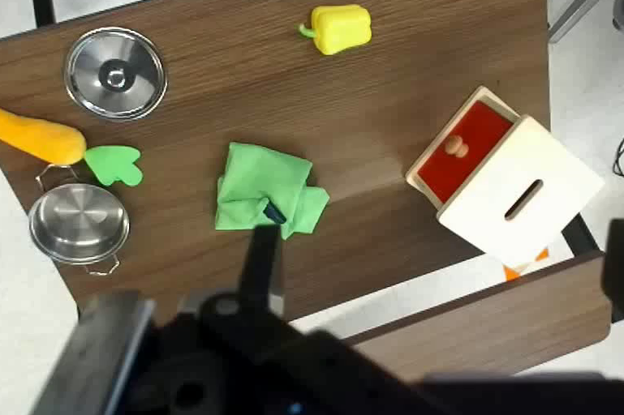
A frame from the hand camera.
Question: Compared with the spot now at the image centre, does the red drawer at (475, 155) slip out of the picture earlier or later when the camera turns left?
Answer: earlier

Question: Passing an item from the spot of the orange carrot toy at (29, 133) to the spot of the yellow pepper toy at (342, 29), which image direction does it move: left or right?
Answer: right

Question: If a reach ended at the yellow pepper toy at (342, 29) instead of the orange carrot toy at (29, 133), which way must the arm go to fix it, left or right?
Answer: left

